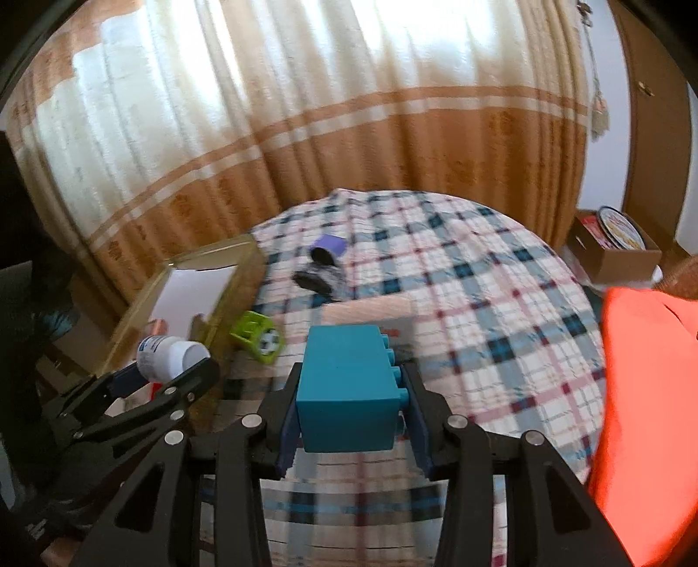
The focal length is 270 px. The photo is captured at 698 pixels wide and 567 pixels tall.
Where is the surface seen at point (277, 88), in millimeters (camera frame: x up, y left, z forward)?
(483, 171, 453)

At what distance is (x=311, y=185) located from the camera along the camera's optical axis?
2.058ft

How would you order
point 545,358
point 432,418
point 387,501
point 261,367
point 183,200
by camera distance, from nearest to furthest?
point 432,418 < point 387,501 < point 545,358 < point 261,367 < point 183,200

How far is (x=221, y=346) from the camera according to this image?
0.800ft

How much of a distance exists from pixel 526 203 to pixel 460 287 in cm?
59.9

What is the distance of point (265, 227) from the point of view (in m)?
0.46

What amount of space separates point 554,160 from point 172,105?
1.02m

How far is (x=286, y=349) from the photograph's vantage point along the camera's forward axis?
0.26 m

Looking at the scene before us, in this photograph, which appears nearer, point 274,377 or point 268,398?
point 268,398

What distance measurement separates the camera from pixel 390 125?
496 mm

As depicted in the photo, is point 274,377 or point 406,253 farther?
point 406,253

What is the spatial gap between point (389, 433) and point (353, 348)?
0.04 m

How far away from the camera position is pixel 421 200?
1.308ft

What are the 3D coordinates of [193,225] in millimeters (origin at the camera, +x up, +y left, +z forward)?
(235, 496, 711)

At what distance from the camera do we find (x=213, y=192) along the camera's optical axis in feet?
1.95

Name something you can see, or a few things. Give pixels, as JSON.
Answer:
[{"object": "orange cloth", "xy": [650, 415]}]

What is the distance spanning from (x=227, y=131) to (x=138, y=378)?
671mm

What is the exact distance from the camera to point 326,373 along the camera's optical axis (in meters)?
0.10
